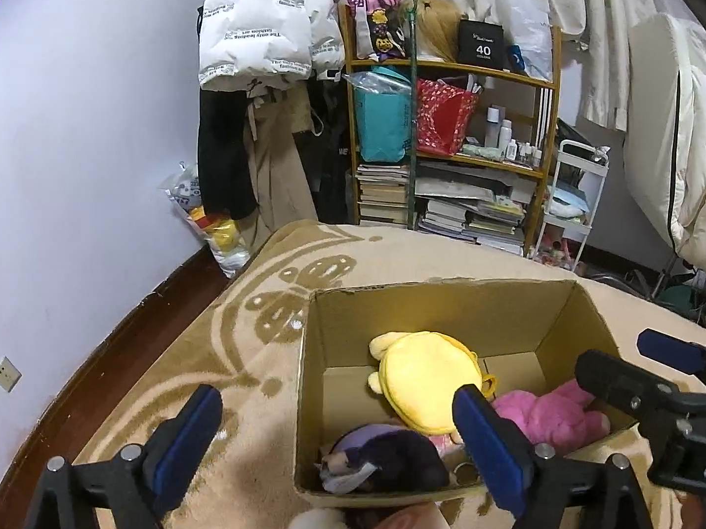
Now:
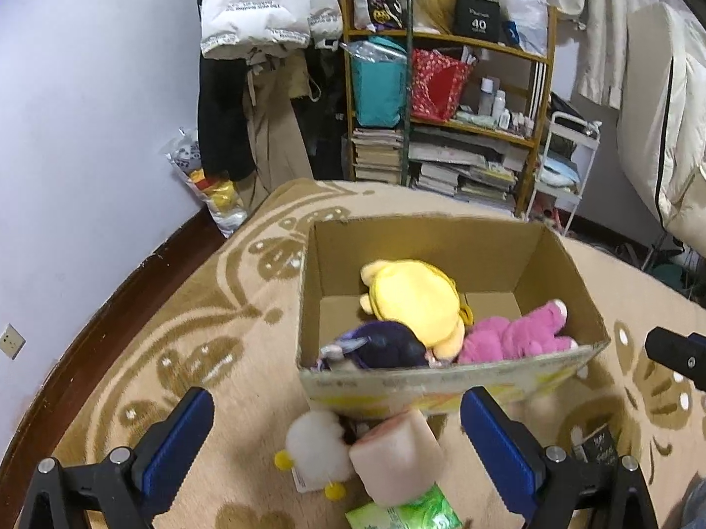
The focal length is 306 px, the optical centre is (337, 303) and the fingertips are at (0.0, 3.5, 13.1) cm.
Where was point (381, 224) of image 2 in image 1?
[392, 292]
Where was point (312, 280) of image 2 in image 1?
[314, 355]
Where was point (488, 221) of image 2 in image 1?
[514, 283]
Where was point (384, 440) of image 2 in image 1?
out of view
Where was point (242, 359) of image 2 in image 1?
[237, 436]
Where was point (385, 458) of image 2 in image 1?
out of view
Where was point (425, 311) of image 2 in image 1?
[442, 393]
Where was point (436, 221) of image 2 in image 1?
[457, 287]
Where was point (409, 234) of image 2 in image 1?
[425, 302]
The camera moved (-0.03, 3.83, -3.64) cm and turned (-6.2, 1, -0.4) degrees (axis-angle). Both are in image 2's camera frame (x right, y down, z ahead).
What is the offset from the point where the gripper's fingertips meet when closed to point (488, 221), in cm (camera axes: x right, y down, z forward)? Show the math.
Match in image 1: (514, 283)
Lens distortion: too large to triangulate
Depth ≈ 25.6 cm
Right of the camera ≈ 14.3 cm
Down from the camera ≈ -7.8 cm
Offset = (right, down, depth) − fingertips = (14.3, -7.8, 25.6) − (0.0, 3.5, 13.1) = (14.3, -11.3, 12.5) cm
If I closed now, would that point be between the fingertips? no
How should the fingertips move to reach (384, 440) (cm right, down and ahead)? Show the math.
Match in image 1: out of view, so can't triangulate
Depth ≈ 18.3 cm
Right of the camera ≈ 3.1 cm
Down from the camera ≈ 9.0 cm
Offset = (right, down, depth) − fingertips = (3.1, 9.0, 18.3) − (0.0, 3.5, 13.1) = (3.1, 5.5, 5.2) cm
If I closed now, would that point be between the fingertips? no
